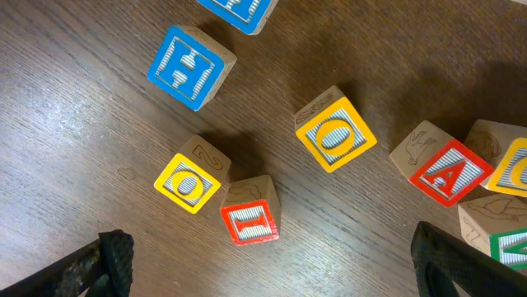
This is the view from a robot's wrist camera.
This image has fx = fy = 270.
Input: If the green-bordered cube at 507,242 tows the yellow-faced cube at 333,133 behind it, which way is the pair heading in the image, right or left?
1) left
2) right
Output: 2
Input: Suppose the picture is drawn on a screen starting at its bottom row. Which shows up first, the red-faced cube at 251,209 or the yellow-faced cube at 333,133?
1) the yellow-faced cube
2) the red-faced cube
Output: 2
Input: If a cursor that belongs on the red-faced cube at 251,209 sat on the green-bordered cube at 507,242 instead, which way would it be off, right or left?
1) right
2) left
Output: 1
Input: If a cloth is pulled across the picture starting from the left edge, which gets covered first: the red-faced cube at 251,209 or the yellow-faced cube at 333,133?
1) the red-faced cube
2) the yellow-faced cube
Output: 1
